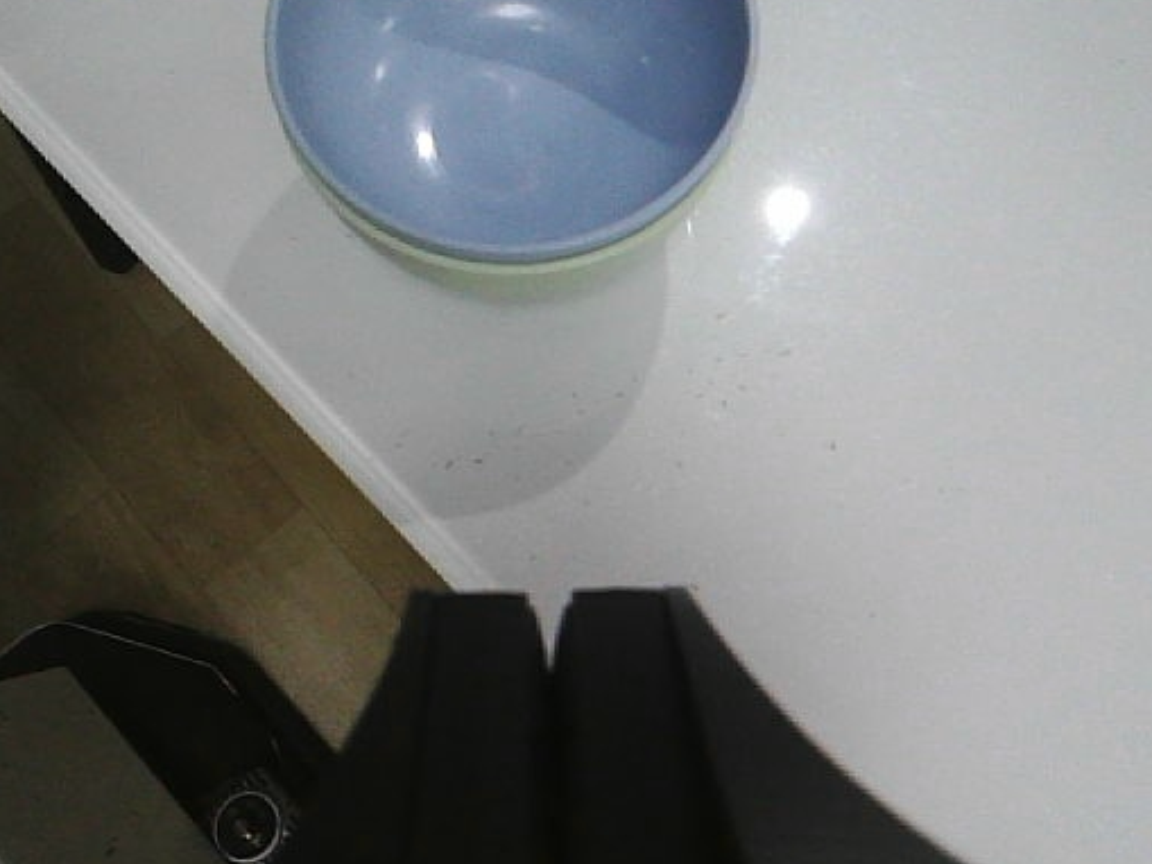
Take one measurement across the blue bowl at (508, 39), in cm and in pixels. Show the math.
Physical size: about 13.1 cm
Opposite edges: (268, 61), (750, 61)
Apparent size = 750 - 268 = 482 px
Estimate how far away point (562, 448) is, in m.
0.335
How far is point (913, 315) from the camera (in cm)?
35.3
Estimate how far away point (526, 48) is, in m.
0.363
